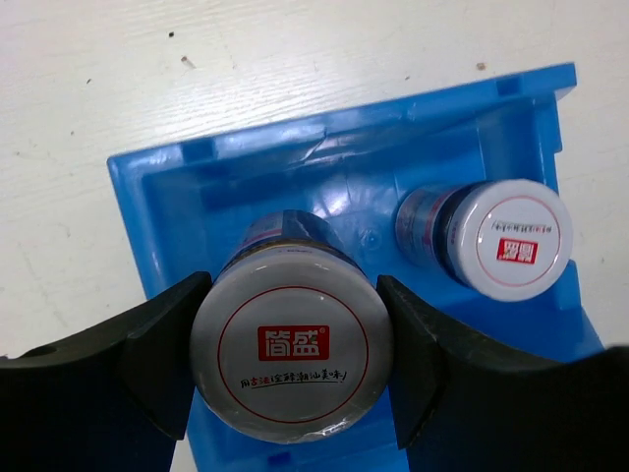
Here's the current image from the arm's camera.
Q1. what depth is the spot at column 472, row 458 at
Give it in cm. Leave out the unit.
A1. 6.9

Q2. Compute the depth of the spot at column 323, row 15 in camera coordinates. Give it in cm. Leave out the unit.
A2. 26.1

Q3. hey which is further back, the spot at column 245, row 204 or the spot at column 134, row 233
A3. spot at column 245, row 204

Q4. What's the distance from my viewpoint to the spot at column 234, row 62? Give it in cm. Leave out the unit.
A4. 25.9

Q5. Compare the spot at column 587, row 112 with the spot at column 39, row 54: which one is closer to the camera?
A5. spot at column 39, row 54

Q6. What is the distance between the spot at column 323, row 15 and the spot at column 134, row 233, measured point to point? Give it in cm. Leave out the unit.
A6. 20.0

